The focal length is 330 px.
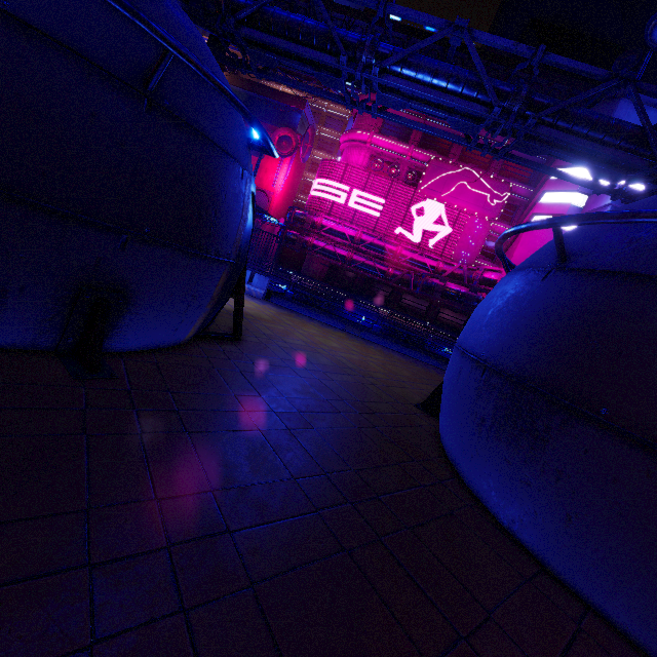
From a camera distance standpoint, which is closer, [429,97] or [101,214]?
[101,214]

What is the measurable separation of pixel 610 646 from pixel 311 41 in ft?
48.2

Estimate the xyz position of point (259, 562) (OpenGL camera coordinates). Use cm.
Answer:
(-50, -169, -237)

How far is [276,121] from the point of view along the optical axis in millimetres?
48656

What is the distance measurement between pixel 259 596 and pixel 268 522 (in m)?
0.63

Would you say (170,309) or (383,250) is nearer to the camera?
(170,309)

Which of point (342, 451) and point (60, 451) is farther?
point (342, 451)

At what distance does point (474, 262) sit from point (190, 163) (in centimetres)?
3947

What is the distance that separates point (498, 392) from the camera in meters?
4.20

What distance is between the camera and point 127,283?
4.09m

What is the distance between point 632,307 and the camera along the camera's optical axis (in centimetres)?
328

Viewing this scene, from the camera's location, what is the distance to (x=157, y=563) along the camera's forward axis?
2.11m

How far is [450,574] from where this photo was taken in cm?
294

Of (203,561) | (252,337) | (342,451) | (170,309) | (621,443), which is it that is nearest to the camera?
(203,561)

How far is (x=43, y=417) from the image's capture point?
2.96m

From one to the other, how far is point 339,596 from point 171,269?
4092mm

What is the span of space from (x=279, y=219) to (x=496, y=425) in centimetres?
5260

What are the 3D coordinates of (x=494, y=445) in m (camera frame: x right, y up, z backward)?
(2.08, -1.46, -4.11)

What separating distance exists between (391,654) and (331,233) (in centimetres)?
3980

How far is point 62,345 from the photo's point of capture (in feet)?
13.2

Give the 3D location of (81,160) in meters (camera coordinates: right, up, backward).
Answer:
(-2.51, 1.71, -3.34)

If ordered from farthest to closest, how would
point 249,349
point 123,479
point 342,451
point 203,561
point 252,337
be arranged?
1. point 252,337
2. point 249,349
3. point 342,451
4. point 123,479
5. point 203,561

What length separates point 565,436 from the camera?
3359 mm
